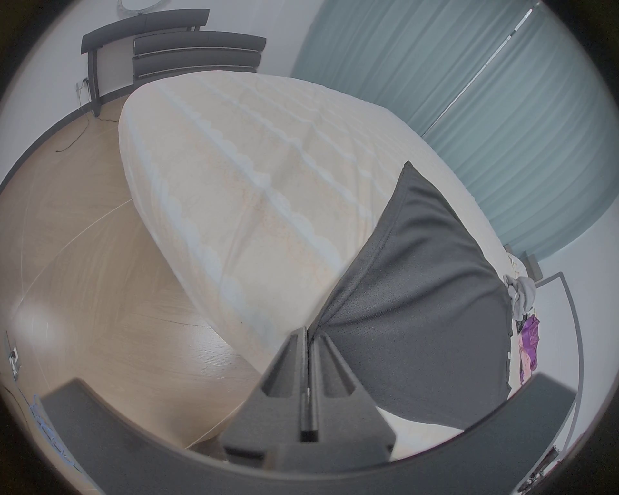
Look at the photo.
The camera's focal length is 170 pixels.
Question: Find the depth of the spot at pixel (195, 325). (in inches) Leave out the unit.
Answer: 15.5

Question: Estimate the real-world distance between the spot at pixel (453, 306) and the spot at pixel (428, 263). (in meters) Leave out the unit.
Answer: 0.066

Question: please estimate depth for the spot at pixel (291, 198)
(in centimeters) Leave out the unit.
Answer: 14.8

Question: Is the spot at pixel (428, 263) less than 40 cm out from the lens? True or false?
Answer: true

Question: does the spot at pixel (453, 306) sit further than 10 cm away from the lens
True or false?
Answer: true

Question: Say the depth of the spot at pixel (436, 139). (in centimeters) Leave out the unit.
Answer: 102.4

